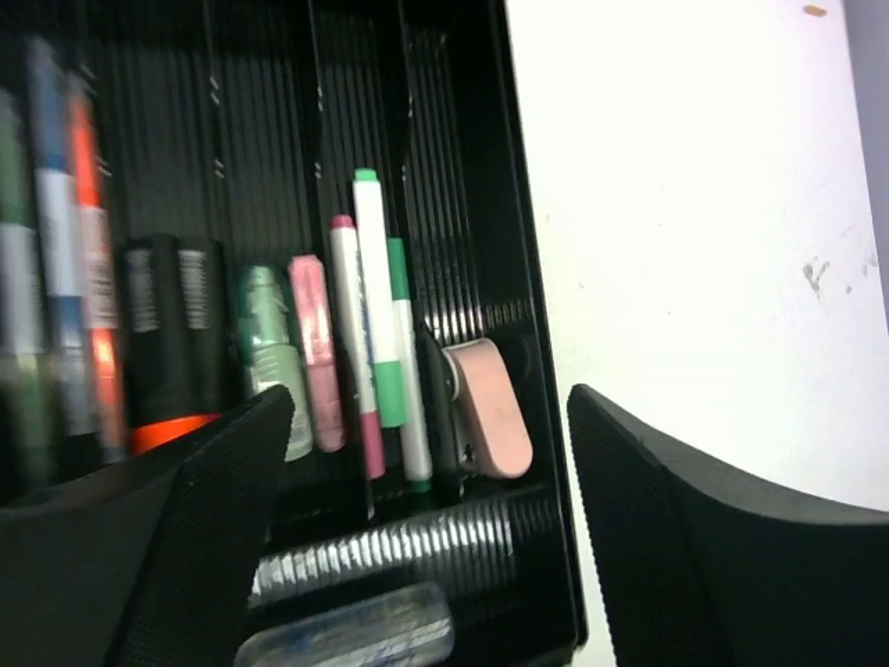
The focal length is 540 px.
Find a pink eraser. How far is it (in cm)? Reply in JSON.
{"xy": [495, 410], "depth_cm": 24.7}
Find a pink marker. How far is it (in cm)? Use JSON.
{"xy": [316, 368], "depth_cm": 23.1}
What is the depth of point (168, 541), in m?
0.09
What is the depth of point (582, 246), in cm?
32.9
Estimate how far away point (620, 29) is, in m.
0.36
